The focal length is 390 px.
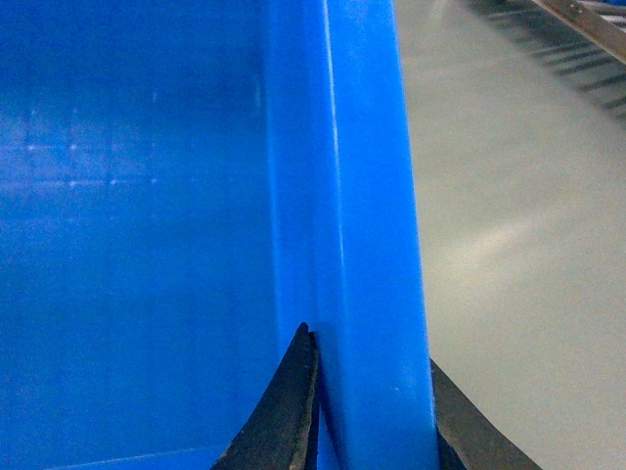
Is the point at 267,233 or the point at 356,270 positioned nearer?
the point at 356,270

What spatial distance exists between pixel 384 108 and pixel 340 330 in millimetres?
41

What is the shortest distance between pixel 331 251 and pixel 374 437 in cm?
3.2

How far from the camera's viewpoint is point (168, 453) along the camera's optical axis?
8.22 inches

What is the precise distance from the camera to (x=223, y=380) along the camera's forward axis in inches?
8.08

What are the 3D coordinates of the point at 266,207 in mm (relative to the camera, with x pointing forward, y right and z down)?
(236, -32, -22)

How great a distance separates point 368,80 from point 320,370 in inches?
2.22

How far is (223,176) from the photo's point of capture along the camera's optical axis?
233 mm

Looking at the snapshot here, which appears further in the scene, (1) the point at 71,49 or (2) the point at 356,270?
(1) the point at 71,49

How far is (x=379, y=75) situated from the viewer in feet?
0.241

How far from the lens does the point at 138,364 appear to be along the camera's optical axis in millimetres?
205

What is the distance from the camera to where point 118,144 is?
8.74 inches

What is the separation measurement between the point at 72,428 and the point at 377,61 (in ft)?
0.760

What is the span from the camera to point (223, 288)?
218 mm

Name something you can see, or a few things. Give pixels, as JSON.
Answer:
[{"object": "blurred grey metal rail", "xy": [587, 20]}]

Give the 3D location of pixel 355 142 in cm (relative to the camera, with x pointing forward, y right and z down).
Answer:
(7.0, 0.6, -1.8)

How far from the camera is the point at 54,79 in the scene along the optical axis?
0.235 m
